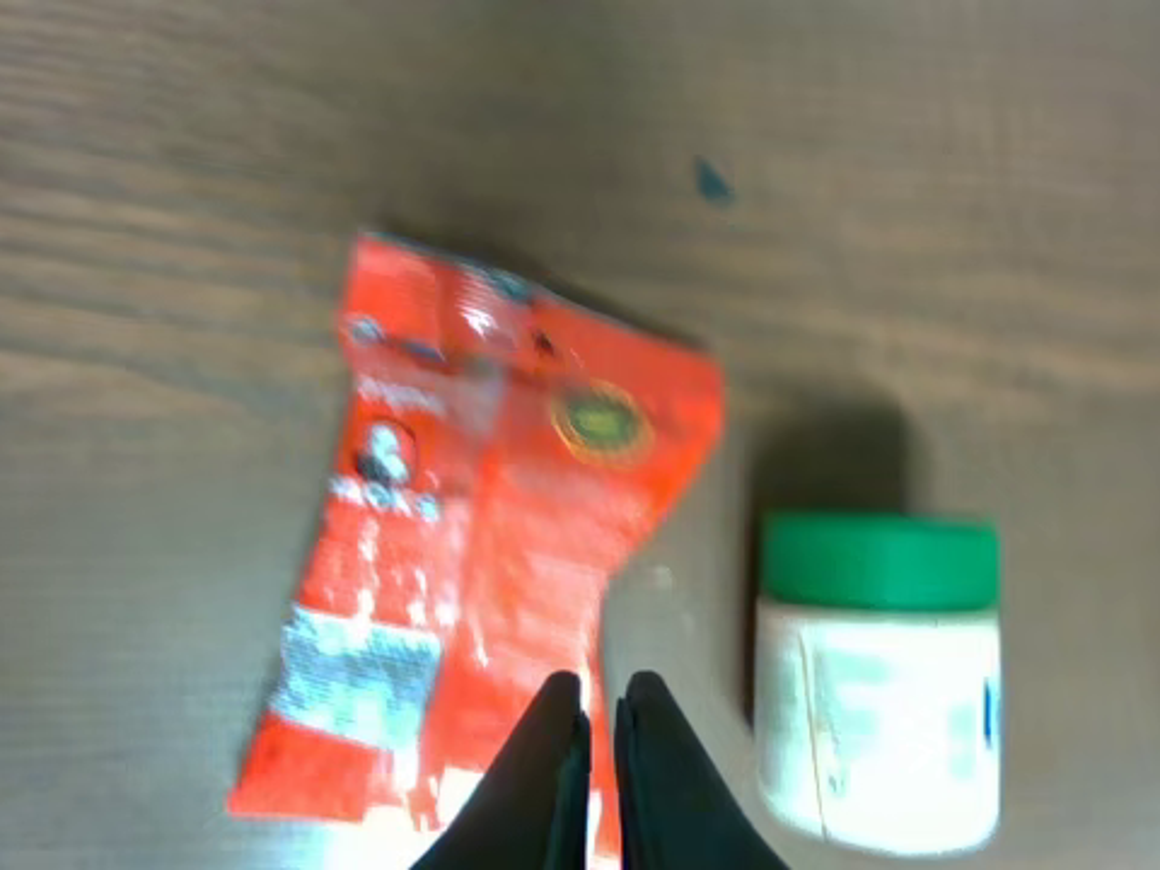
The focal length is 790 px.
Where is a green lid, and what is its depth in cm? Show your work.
Position in the image: (849, 564)
Opposite edges: (761, 558), (998, 568)
Span in the image = sqrt((998 - 761)^2 + (568 - 558)^2) = 237 px
Physical span ≈ 6.3 cm
Distance from the camera = focal length * physical span / span in the image = 790 * 6.3 / 237 = 21.0 cm
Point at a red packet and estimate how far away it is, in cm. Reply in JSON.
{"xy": [537, 414], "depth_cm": 23.3}
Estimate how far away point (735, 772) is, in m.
0.256
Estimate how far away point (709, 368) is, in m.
0.254
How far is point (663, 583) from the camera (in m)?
0.253
